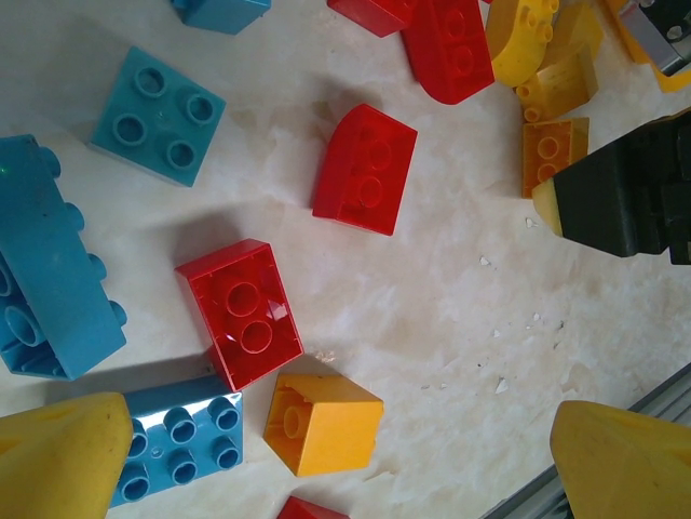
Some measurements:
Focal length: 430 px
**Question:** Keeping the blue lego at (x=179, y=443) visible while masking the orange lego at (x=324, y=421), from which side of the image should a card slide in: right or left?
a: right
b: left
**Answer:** a: right

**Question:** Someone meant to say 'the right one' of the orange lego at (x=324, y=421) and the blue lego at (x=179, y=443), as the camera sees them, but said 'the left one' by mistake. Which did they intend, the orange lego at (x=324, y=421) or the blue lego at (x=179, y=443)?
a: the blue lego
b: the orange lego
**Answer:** b: the orange lego

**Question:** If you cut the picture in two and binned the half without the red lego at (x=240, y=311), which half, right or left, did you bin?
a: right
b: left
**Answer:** a: right

